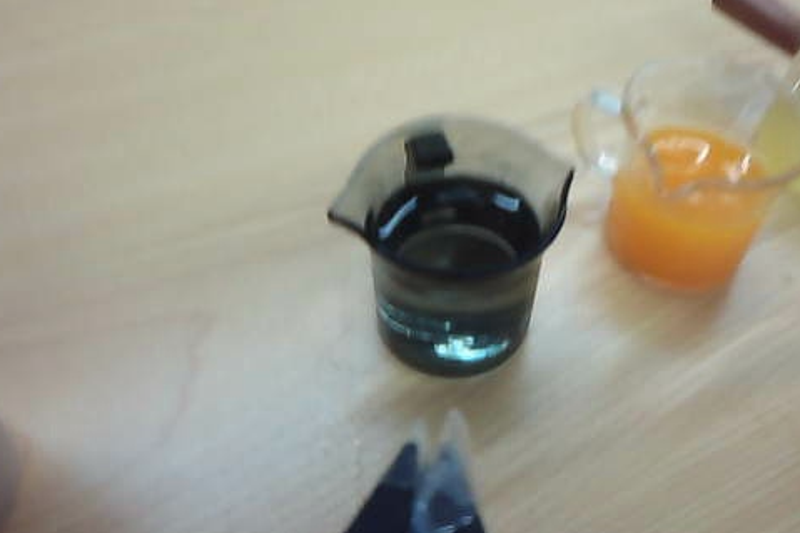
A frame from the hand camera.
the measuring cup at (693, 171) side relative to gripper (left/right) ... Right
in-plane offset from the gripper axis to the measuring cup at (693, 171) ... Right by 70 mm, down by 38 mm
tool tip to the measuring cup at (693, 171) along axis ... 148 mm
